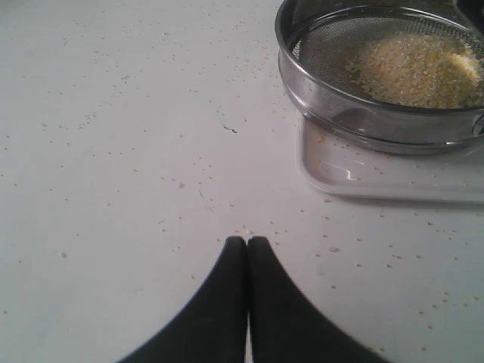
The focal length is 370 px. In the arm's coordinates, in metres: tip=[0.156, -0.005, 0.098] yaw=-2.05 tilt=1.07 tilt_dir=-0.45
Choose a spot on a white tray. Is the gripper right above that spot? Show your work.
White tray: at (340, 168)
Spot straight below the gripper: (253, 357)
Error right in the picture ≈ 0.068 m
Error up in the picture ≈ 0.129 m
Picture right, in the arm's axes = (cos(yaw), sin(yaw)) = (cos(-2.05), sin(-2.05)) = (-0.461, -0.887)
Picture up, in the arm's axes = (-sin(yaw), cos(yaw)) = (0.887, -0.461)
Move = error right · picture right + error up · picture up = 0.068 · (-0.461, -0.887) + 0.129 · (0.887, -0.461) = (0.083, -0.120) m
New position = tip + move = (0.156, -0.005) + (0.083, -0.120) = (0.239, -0.125) m
Distance to move = √(0.083² + (-0.120)²) = 0.146 m
Lined up (within 0.02 m)? 0.146 ≥ 0.02, so no
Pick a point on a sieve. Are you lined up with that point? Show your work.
Sieve: at (321, 33)
Spot straight below the gripper: (253, 357)
Error right in the picture ≈ 0.073 m
Error up in the picture ≈ 0.288 m
Picture right, in the arm's axes = (cos(yaw), sin(yaw)) = (cos(-2.05), sin(-2.05)) = (-0.461, -0.887)
Picture up, in the arm's axes = (-sin(yaw), cos(yaw)) = (0.887, -0.461)
Move = error right · picture right + error up · picture up = 0.073 · (-0.461, -0.887) + 0.288 · (0.887, -0.461) = (0.222, -0.198) m
New position = tip + move = (0.156, -0.005) + (0.222, -0.198) = (0.378, -0.203) m
Distance to move = √(0.222² + (-0.198)²) = 0.297 m
Lined up (within 0.02 m)? 0.297 ≥ 0.02, so no
